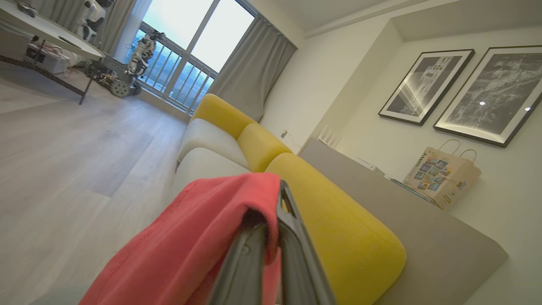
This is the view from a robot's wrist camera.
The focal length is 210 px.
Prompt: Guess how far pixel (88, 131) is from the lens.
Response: Approximately 1.499 m

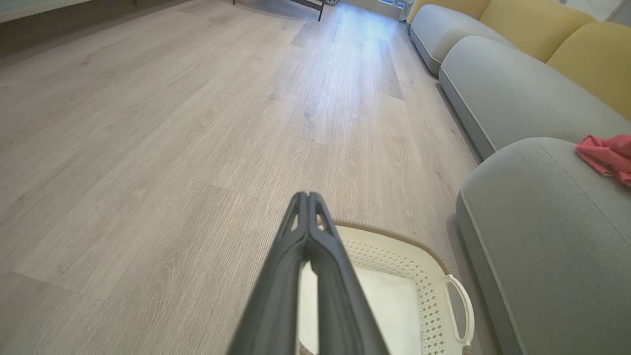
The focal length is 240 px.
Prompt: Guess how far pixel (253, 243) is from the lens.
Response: Approximately 0.553 m

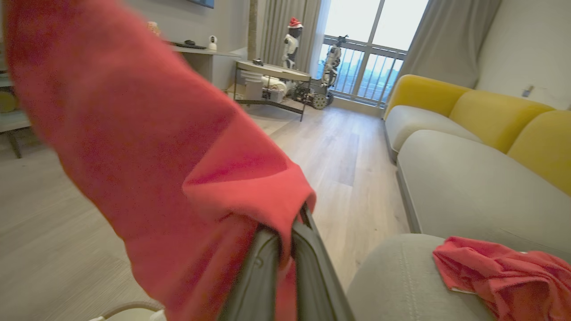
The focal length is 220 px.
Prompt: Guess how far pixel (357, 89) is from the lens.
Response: Approximately 3.648 m

